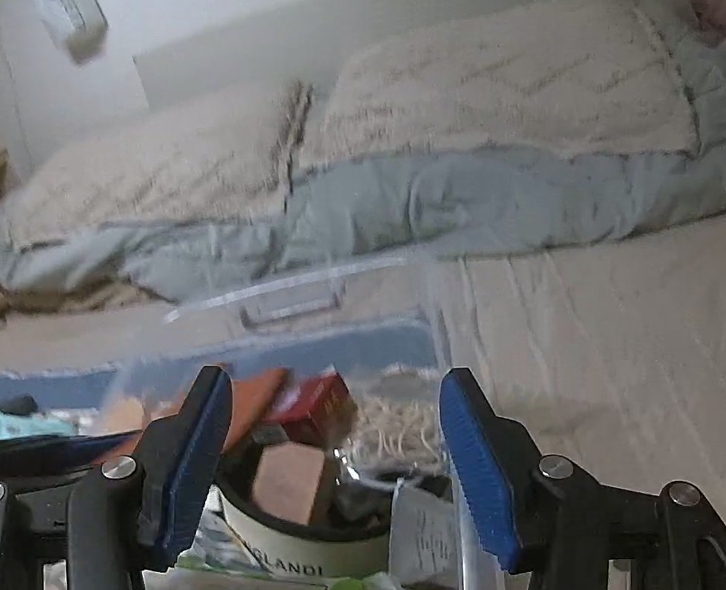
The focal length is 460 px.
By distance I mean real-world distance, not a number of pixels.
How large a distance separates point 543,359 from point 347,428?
272 millimetres

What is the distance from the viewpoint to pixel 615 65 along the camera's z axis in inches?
24.32

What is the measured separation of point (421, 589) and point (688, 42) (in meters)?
0.922

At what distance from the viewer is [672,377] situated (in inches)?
16.40

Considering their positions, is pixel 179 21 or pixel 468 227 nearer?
pixel 468 227

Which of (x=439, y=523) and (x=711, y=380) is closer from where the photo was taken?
(x=439, y=523)

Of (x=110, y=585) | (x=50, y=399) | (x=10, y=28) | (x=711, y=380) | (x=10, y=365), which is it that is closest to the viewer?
(x=110, y=585)

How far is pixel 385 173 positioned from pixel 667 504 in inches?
26.38

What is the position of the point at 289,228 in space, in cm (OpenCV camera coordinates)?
(-11.5, -10.5, 72.1)

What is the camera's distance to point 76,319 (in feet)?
2.666

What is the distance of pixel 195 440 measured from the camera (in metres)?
0.090

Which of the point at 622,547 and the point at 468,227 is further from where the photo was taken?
the point at 468,227

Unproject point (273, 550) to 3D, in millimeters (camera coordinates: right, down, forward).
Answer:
(-53, 161, 255)

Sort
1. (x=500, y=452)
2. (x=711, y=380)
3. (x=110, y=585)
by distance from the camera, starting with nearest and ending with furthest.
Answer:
(x=110, y=585) → (x=500, y=452) → (x=711, y=380)

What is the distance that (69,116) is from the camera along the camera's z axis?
105.2 centimetres

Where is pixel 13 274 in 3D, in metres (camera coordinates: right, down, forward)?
(-0.739, -0.029, 0.782)

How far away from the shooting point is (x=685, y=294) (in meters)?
0.496

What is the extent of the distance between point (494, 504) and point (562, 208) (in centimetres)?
64.9

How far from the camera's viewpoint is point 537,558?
7.0 centimetres

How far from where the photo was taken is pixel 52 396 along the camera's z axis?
0.623 meters

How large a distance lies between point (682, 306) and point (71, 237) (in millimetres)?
1022

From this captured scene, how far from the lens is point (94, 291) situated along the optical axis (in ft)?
2.696

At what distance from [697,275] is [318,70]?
92.6cm
